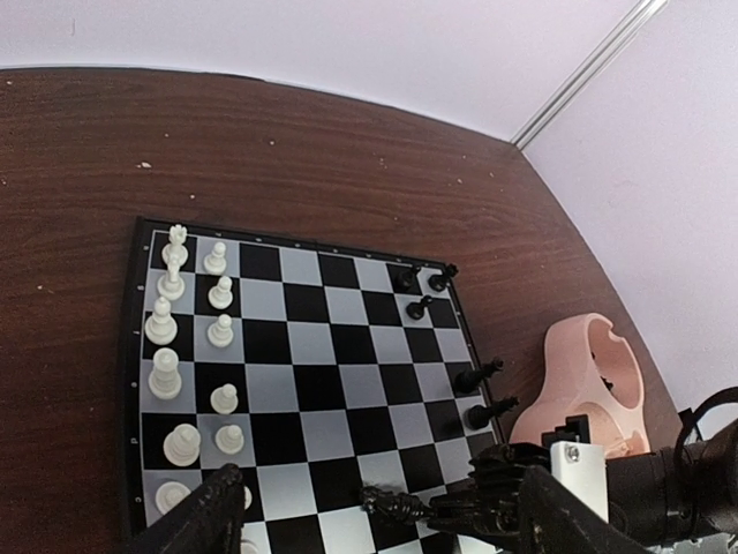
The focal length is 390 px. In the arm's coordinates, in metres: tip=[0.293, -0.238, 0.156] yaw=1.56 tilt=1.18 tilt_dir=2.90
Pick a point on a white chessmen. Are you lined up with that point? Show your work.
White chessmen: pixel (159, 328)
Going straight down, the gripper lands at: (267, 517)
Gap right in the picture ≈ -0.083 m
Gap up in the picture ≈ 0.088 m
Picture right, in the arm's axes = (cos(yaw), sin(yaw)) = (cos(1.56), sin(1.56)) = (0.011, 1.000)
Picture up, in the arm's axes = (-sin(yaw), cos(yaw)) = (-1.000, 0.011)
Move = gap right × picture right + gap up × picture up = -0.083 × (0.011, 1.000) + 0.088 × (-1.000, 0.011) = (-0.089, -0.082) m
New position = tip + move = (0.293, -0.238) + (-0.089, -0.082) = (0.204, -0.320) m
Length of the move = √((-0.089)² + (-0.082)²) = 0.121 m
Lined up (within 0.02 m)? 0.121 ≥ 0.02, so no
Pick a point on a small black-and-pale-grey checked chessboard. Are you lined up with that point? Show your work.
Small black-and-pale-grey checked chessboard: pixel (349, 404)
Going straight down, the gripper lands at: (267, 517)
Gap right in the picture ≈ 0.045 m
Gap up in the picture ≈ 0.080 m
Picture right, in the arm's axes = (cos(yaw), sin(yaw)) = (cos(1.56), sin(1.56)) = (0.011, 1.000)
Picture up, in the arm's axes = (-sin(yaw), cos(yaw)) = (-1.000, 0.011)
Move = gap right × picture right + gap up × picture up = 0.045 × (0.011, 1.000) + 0.080 × (-1.000, 0.011) = (-0.080, 0.046) m
New position = tip + move = (0.293, -0.238) + (-0.080, 0.046) = (0.213, -0.192) m
Length of the move = √((-0.080)² + 0.046²) = 0.092 m
Lined up (within 0.02 m)? 0.092 ≥ 0.02, so no
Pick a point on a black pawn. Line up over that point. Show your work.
Black pawn: pixel (477, 414)
Going straight down, the gripper lands at: (267, 517)
Gap right in the picture ≈ 0.151 m
Gap up in the picture ≈ 0.090 m
Picture right, in the arm's axes = (cos(yaw), sin(yaw)) = (cos(1.56), sin(1.56)) = (0.011, 1.000)
Picture up, in the arm's axes = (-sin(yaw), cos(yaw)) = (-1.000, 0.011)
Move = gap right × picture right + gap up × picture up = 0.151 × (0.011, 1.000) + 0.090 × (-1.000, 0.011) = (-0.088, 0.152) m
New position = tip + move = (0.293, -0.238) + (-0.088, 0.152) = (0.205, -0.086) m
Length of the move = √((-0.088)² + 0.152²) = 0.176 m
Lined up before the move (within 0.02 m)? 0.176 ≥ 0.02, so no
